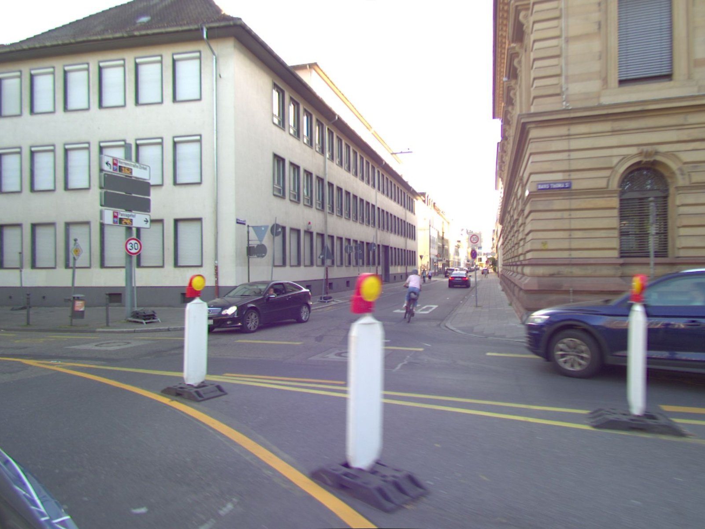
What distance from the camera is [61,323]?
49.3ft

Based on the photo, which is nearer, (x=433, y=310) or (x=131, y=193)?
(x=433, y=310)

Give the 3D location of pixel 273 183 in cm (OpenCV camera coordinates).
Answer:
(-395, -396, 2228)

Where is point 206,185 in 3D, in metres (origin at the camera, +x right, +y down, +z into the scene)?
(-6.17, -3.24, 18.95)

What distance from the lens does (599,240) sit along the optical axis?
11.6 m

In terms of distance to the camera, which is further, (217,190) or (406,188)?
(406,188)

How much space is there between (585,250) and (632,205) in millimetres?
2180

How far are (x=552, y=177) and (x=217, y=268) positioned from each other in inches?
527

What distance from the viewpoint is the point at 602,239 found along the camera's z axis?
11.6 metres

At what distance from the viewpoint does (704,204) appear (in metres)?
10.8

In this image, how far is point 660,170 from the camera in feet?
38.0

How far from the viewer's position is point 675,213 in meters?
11.2

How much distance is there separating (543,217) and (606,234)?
5.48 ft

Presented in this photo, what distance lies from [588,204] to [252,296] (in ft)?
31.5

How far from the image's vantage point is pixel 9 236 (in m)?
21.5

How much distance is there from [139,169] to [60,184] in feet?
25.1

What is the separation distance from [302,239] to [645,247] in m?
17.4

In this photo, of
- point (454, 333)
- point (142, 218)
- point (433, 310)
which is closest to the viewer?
point (454, 333)

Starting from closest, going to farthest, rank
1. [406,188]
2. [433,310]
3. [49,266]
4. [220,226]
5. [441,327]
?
[441,327], [433,310], [220,226], [49,266], [406,188]

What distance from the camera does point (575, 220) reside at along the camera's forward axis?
1185cm

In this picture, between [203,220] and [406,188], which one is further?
[406,188]

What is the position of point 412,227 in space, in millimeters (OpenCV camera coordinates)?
(8363, -4900, 60244)

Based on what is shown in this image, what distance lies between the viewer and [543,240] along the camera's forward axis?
12.1 m
